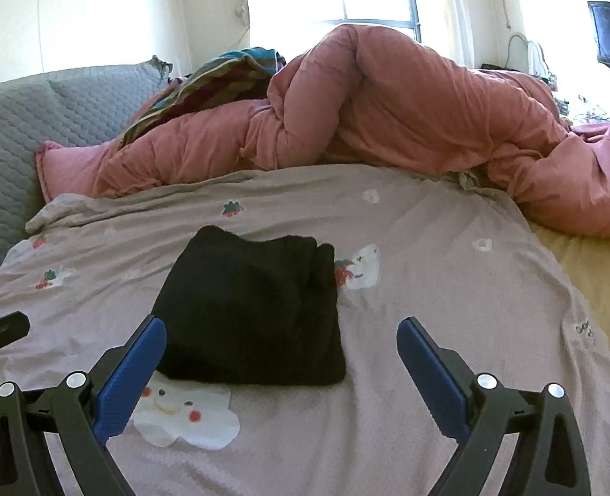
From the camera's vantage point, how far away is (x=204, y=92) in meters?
0.66

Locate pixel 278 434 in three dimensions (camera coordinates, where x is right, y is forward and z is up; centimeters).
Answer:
(-1.9, 20.1, -15.4)

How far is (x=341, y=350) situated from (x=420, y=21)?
3802 millimetres

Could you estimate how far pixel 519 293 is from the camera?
0.30 m

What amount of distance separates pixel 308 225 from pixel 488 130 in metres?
0.40

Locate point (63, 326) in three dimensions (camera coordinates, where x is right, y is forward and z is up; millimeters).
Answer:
(-373, 319, -128)

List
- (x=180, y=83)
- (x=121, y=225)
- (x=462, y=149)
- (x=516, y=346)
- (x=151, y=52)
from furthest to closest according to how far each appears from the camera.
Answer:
1. (x=151, y=52)
2. (x=180, y=83)
3. (x=121, y=225)
4. (x=462, y=149)
5. (x=516, y=346)

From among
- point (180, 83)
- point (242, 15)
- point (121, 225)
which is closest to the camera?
point (121, 225)

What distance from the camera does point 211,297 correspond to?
0.901 ft

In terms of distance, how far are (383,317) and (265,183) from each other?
430 millimetres

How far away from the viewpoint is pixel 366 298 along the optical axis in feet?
1.15

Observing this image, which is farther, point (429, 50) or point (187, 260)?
point (429, 50)

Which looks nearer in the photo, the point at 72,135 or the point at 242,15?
the point at 72,135

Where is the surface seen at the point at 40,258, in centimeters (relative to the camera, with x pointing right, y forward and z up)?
(-61.1, 45.8, -3.1)

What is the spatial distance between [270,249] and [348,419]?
22.4cm

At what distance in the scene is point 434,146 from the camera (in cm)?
54.2

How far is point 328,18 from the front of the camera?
2.49 metres

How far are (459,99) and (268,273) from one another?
44.0cm

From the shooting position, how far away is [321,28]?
219.0 centimetres

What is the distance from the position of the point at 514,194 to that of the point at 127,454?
701mm

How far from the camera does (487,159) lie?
1.625ft

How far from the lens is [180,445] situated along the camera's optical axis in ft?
0.60
